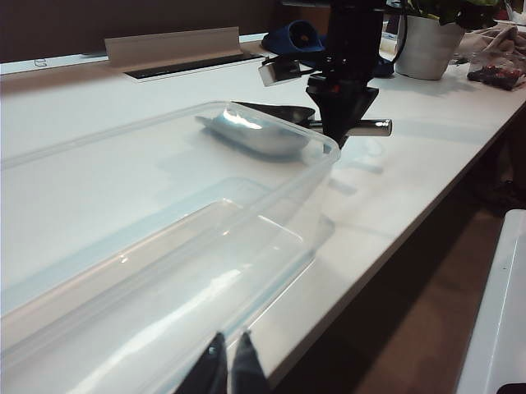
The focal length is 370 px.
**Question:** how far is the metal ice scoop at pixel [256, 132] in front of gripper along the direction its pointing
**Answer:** Around 26.5 centimeters

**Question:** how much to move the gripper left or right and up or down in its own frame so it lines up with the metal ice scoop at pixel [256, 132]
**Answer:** Left: 0.6 centimeters, down: 3.4 centimeters

